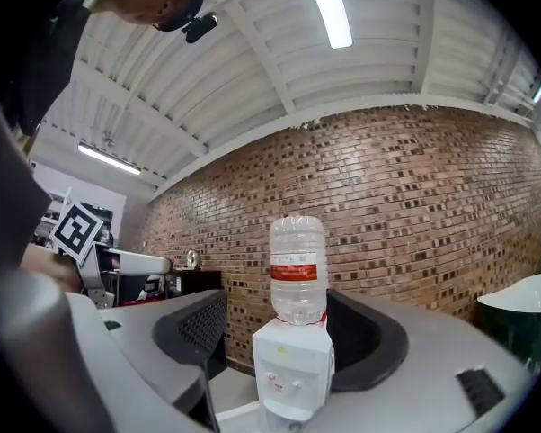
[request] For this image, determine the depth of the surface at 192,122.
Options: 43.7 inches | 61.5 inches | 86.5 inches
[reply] 61.5 inches
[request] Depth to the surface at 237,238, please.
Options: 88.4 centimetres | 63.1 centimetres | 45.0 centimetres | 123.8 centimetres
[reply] 123.8 centimetres
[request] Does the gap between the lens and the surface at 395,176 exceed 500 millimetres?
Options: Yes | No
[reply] Yes
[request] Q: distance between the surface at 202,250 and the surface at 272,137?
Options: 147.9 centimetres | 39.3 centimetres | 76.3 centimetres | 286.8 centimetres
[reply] 147.9 centimetres
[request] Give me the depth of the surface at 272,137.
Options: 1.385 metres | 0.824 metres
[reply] 1.385 metres
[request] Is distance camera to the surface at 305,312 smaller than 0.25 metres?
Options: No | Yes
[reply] No
